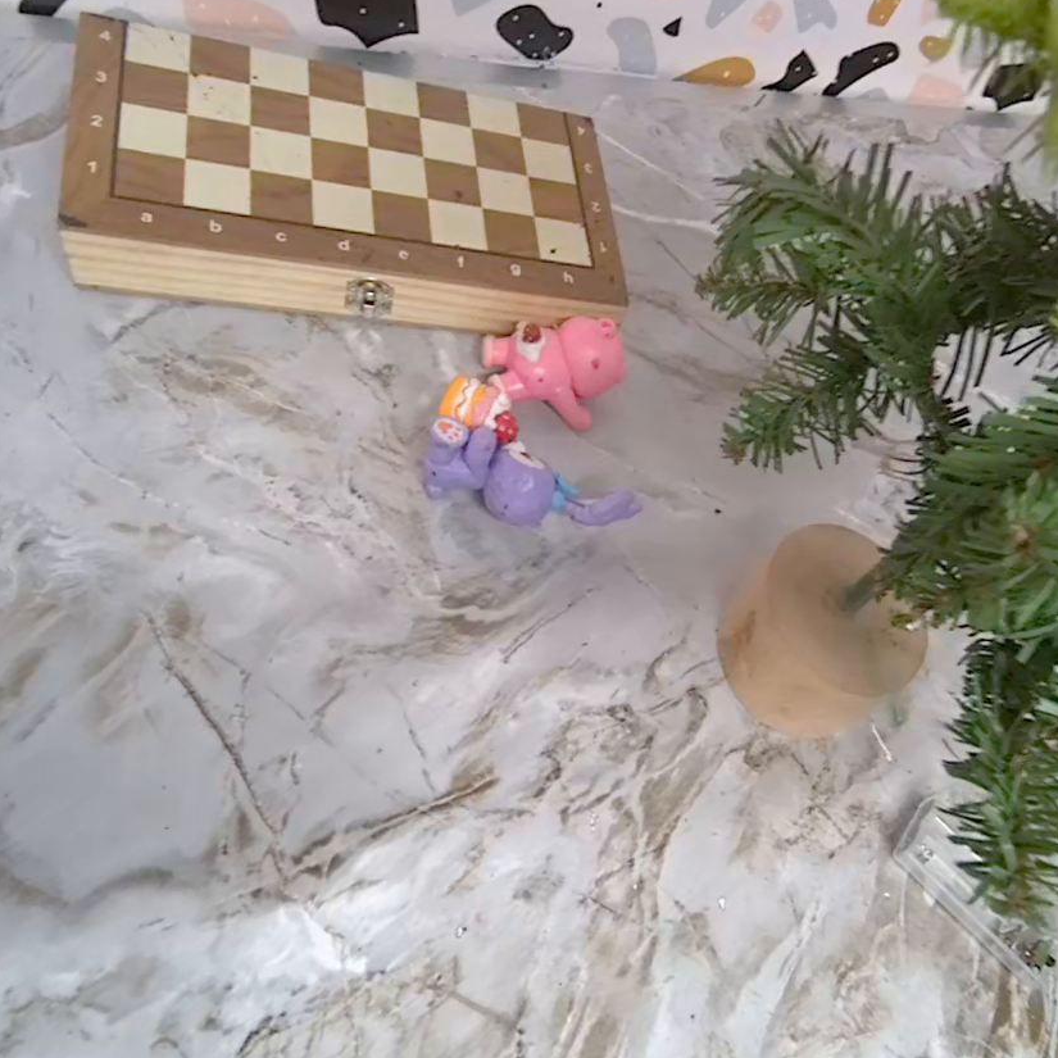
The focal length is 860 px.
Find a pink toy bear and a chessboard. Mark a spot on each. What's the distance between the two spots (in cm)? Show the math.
Pink toy bear: pixel (562, 366), depth ≈ 39.2 cm
Chessboard: pixel (272, 178), depth ≈ 37.1 cm
Difference in the image plane ≈ 14.2 cm
Depth difference = 39.2 - 37.1 = 2.1 cm
Distance = sqrt(difference in the image plane^2 + depth difference^2) = sqrt(14.2^2 + 2.1^2) = 14.4 cm
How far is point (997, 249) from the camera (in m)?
0.23
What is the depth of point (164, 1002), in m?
0.27
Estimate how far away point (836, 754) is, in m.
0.38
